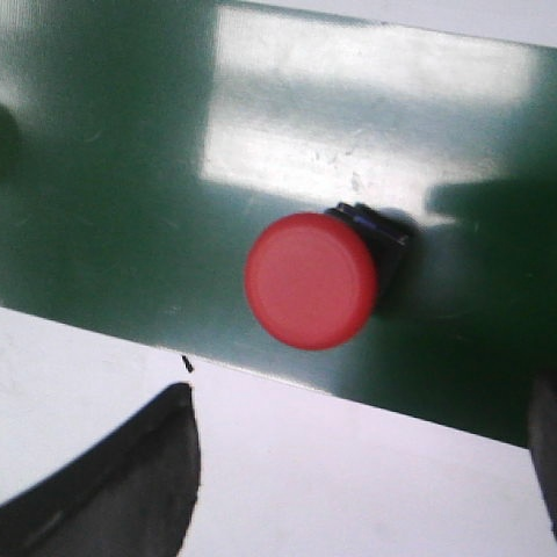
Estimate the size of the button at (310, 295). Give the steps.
Real size ≈ 3.9 cm
Edges: (310, 214), (310, 349)
Apparent size = 349 - 214 = 135 px
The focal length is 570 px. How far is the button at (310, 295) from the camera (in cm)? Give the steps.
Distance from the camera = focal length * real size / apparent size = 570 * 3.9 / 135 = 16.5 cm
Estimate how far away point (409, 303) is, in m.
0.23
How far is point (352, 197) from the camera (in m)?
0.23
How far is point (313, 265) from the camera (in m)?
0.16
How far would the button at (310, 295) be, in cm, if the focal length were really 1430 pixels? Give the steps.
Distance from the camera = focal length * real size / apparent size = 1430 * 3.9 / 135 = 41.3 cm
